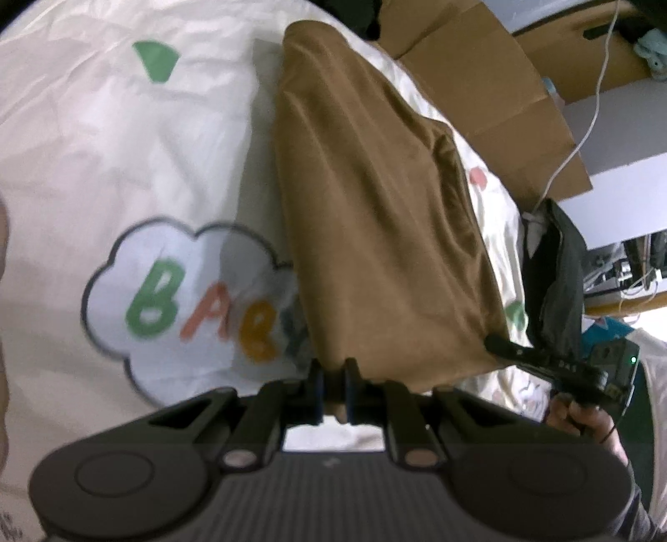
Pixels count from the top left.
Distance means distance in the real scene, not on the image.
Measured point to point, the spot at pixel (x=582, y=245) and the spot at pixel (x=249, y=350) are 0.786 metres apart.
The z-distance from the camera to the spot at pixel (x=190, y=213) is 0.172 metres.
From the lens, the spot at pixel (x=200, y=46) is about 0.191 metres away.
The z-distance from the camera to the spot at pixel (x=258, y=154) is 0.210 metres.
The camera sees the spot at pixel (x=582, y=245) at a depth of 0.561 metres.
From the look of it, the spot at pixel (x=204, y=77) is 0.190 metres from the camera.
